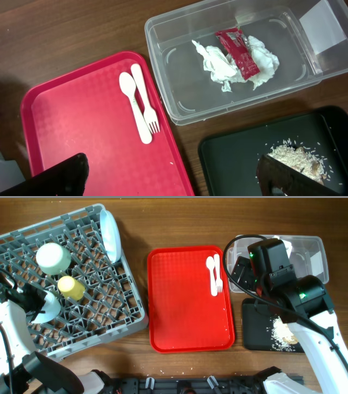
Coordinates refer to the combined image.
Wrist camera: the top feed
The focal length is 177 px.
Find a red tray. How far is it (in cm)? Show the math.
Position in the image: (93, 137)
Edge pixels: (31, 170), (167, 120)
Apparent size = sqrt((167 - 31)^2 + (170 - 120)^2) = 145 px
Real size ≈ 30.1 cm
Depth = focal length * real size / apparent size = 177 * 30.1 / 145 = 36.7 cm
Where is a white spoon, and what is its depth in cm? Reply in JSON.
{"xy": [133, 103], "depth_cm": 36.9}
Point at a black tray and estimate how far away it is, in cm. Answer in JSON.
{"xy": [234, 158], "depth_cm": 34.1}
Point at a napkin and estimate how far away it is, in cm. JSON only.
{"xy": [228, 63], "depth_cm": 34.5}
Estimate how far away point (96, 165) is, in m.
0.363
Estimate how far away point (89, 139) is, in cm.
37.6
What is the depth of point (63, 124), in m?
0.388
